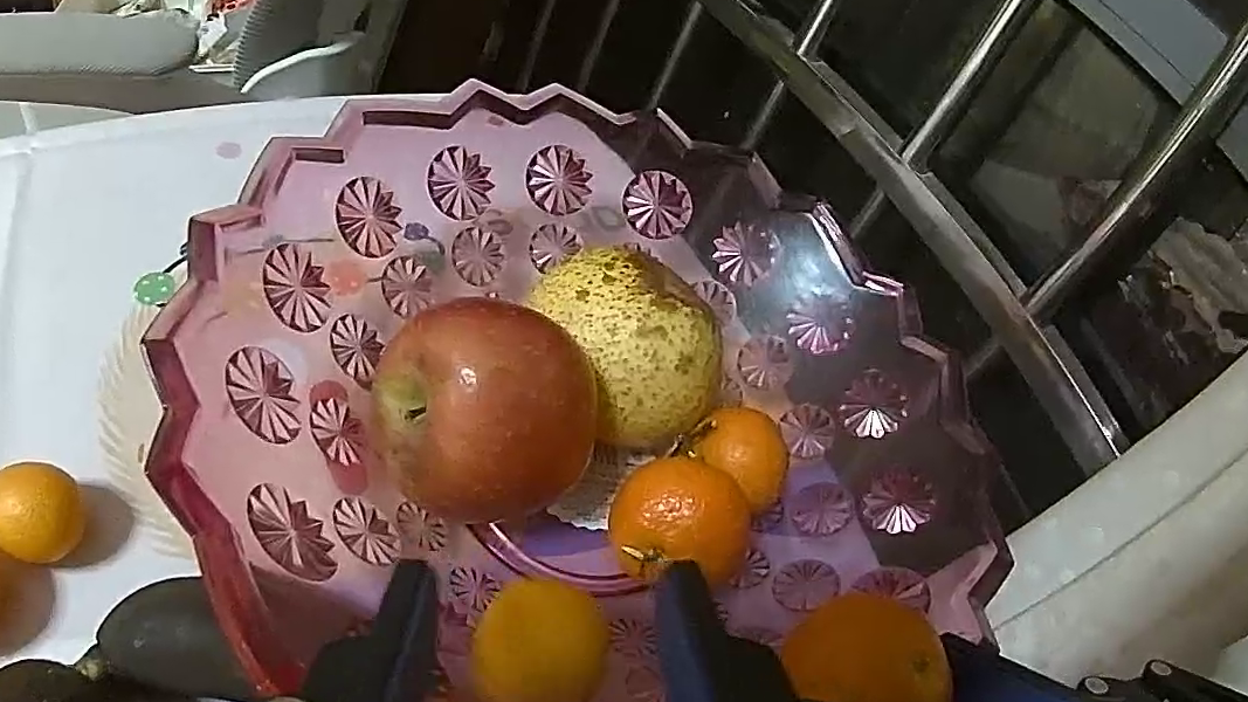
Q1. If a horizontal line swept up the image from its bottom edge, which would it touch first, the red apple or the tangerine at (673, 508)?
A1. the tangerine

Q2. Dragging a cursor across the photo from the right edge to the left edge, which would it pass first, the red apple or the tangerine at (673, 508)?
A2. the tangerine

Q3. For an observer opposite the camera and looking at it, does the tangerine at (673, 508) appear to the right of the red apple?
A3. no

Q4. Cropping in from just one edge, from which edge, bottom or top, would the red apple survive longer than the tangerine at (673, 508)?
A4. bottom

